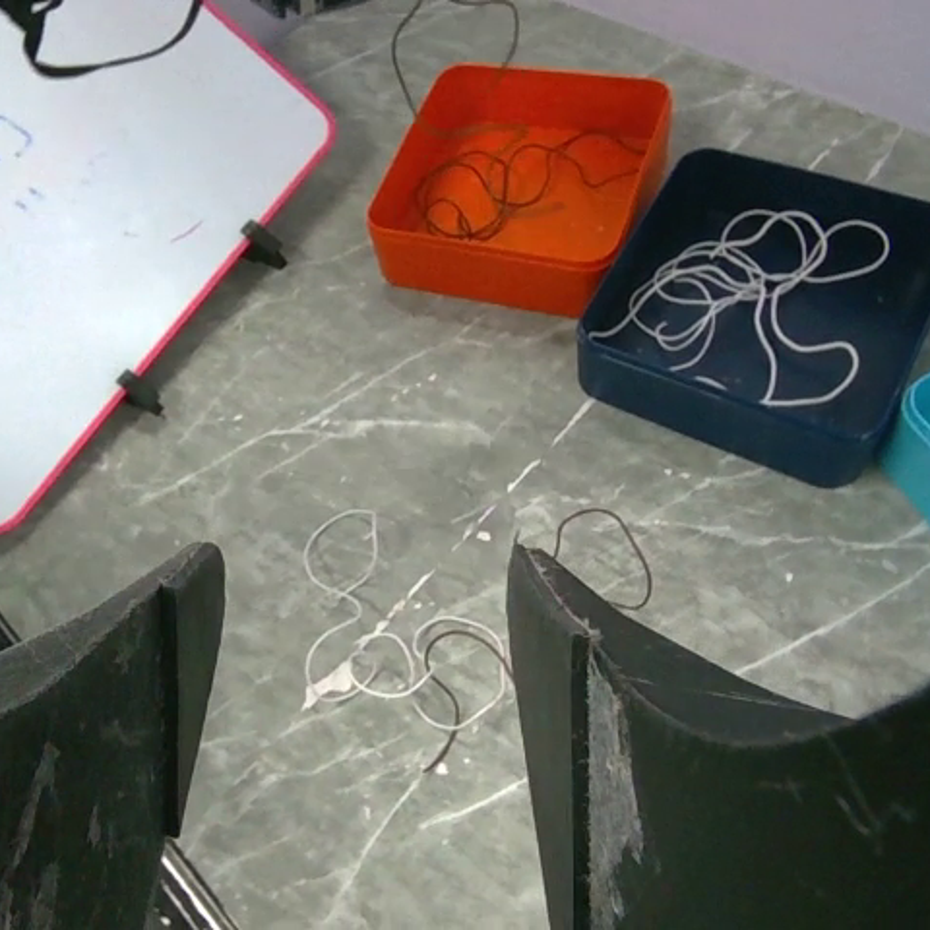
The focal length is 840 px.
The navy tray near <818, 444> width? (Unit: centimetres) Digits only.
19.1
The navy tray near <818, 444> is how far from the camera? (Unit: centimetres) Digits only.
46.8
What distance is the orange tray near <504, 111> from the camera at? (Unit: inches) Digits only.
27.2
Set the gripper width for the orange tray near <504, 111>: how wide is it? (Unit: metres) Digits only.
0.194
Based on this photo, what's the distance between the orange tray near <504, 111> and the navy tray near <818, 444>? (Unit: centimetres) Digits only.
38.5
